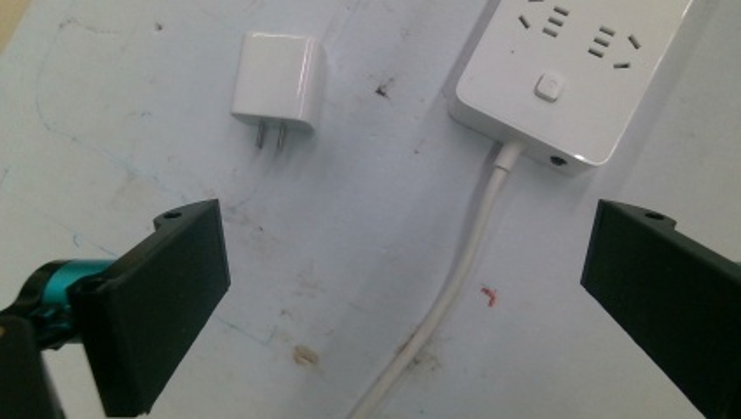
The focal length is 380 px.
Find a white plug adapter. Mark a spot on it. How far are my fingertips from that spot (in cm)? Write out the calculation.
Where the fingertips would meet: pixel (403, 234), depth ~ 11.4 cm
White plug adapter: pixel (278, 89), depth ~ 21.0 cm
Ahead = object depth - fingertip depth = 21.0 - 11.4 = 9.6 cm
Right of the fingertips ~ -6.1 cm
Down from the fingertips ~ -7.4 cm
Total distance = sqrt(ahead**2 + right**2 + down**2) = sqrt(9.6**2 + (-6.1)**2 + (-7.4)**2) = 13.6 cm
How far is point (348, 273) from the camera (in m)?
0.223
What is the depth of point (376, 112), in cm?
23.0
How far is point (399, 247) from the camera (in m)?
0.221
